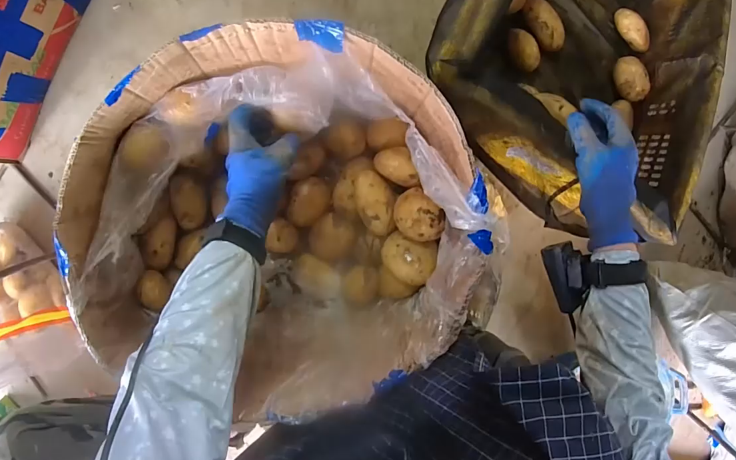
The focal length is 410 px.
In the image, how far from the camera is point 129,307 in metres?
0.475

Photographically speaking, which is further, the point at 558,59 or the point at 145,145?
the point at 558,59

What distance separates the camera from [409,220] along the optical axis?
0.494 meters

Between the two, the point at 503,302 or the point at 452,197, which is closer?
the point at 452,197

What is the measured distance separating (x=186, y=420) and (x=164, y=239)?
1.155ft

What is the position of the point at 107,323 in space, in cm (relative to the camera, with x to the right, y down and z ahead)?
(-31.2, 10.8, 41.3)

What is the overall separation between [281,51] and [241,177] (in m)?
0.146

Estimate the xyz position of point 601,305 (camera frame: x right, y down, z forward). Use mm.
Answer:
(224, 68, 343)

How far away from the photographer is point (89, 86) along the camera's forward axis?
0.561 metres

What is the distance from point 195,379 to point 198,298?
7.3cm

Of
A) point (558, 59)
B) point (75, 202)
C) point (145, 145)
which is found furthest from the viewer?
point (558, 59)

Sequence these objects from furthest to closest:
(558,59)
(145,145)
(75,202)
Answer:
(558,59), (145,145), (75,202)

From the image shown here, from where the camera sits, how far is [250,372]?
479 millimetres

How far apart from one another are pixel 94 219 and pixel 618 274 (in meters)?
0.573

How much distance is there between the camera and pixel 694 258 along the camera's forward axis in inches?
28.40

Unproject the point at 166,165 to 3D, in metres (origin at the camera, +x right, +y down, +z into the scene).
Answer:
(-0.240, -0.081, 0.447)

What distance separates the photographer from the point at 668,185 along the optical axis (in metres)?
0.500

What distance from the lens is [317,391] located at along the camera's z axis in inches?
16.39

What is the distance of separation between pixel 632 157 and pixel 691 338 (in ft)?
1.556

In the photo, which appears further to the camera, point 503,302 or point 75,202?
point 503,302

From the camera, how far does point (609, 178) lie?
13.16 inches

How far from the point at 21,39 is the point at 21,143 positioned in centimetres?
21.6

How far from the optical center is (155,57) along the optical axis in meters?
0.346
